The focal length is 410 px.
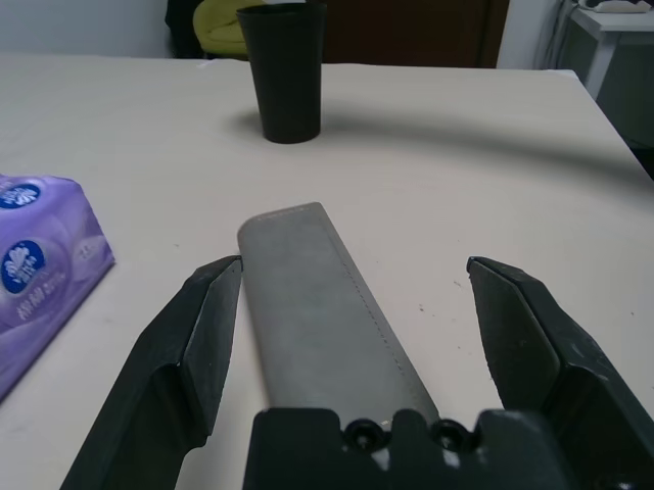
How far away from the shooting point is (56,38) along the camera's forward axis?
144.2 centimetres

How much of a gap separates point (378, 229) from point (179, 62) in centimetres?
69.0

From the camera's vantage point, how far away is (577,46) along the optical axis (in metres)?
1.64

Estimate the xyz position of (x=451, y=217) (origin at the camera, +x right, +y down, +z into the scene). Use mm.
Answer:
(93, -21, 302)

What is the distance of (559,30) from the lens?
1.75m

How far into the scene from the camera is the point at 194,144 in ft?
1.46

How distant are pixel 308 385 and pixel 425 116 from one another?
1.306 ft

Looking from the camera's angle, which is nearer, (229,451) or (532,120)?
(229,451)

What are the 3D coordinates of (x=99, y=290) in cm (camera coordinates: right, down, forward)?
(-14.3, 2.8, 25.2)

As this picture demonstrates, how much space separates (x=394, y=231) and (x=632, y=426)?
22.8 centimetres

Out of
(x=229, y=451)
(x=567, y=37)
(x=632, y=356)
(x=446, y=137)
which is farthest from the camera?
(x=567, y=37)

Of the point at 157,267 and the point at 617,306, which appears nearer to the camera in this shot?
the point at 617,306

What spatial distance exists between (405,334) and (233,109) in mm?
431

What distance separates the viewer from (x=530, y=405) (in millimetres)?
86

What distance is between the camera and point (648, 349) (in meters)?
0.20

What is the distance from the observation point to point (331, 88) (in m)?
0.60

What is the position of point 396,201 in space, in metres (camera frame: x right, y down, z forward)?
(0.056, -0.036, 0.326)

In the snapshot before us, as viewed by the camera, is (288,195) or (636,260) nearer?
(636,260)

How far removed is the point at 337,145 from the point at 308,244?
20.8cm

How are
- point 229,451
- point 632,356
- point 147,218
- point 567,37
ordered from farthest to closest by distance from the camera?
point 567,37
point 147,218
point 632,356
point 229,451

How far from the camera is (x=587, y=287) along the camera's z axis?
235 mm

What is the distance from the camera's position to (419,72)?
0.65m

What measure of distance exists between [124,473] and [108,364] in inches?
6.38
